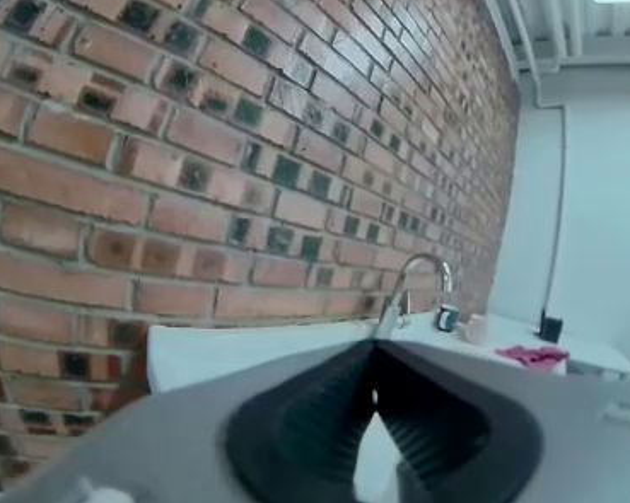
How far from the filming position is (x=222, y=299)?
0.42m

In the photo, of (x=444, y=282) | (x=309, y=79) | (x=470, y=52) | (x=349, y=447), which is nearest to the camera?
(x=349, y=447)

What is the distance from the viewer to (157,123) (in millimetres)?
301

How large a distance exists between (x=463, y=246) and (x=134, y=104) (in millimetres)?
1153

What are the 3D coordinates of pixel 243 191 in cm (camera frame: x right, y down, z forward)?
(-11.5, -9.2, 40.1)

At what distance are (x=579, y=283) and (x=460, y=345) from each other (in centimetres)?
114.6

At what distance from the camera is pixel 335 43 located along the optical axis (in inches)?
16.27

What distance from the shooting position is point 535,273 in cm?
127.2

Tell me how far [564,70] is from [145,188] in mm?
2475

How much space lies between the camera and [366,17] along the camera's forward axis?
1.420ft

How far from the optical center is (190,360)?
1.210 ft

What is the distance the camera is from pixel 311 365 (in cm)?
8.9

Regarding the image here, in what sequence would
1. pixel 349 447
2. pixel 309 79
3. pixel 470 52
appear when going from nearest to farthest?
1. pixel 349 447
2. pixel 309 79
3. pixel 470 52

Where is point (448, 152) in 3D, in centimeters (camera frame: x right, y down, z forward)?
(45.2, -33.7, 75.9)

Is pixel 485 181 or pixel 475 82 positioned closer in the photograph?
pixel 475 82

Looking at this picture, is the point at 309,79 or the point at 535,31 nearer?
the point at 309,79

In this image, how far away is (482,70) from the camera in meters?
0.84

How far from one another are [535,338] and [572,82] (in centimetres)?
181.8

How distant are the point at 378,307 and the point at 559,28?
6.415ft

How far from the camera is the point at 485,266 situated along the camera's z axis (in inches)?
50.68

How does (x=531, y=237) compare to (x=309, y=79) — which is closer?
(x=309, y=79)

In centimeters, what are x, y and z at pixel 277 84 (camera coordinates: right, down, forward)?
(-7.2, -27.6, 37.9)

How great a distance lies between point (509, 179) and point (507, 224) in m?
0.31
